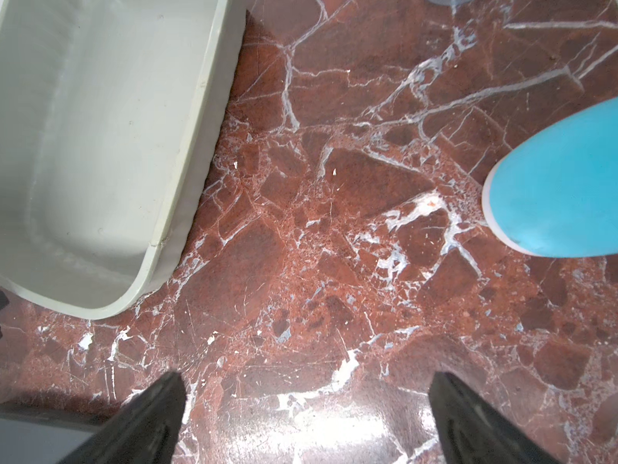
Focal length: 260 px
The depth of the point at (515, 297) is 208 mm.
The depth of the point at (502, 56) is 223 mm.
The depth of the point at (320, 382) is 235 mm.
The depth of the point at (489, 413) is 70 mm.
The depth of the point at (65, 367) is 294 mm.
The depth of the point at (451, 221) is 222 mm.
